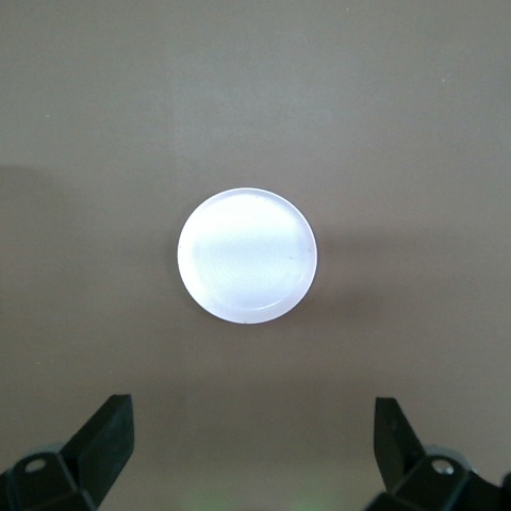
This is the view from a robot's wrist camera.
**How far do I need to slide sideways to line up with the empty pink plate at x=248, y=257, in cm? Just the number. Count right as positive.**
-3.6

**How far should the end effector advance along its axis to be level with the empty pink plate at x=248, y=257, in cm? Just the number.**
40.4

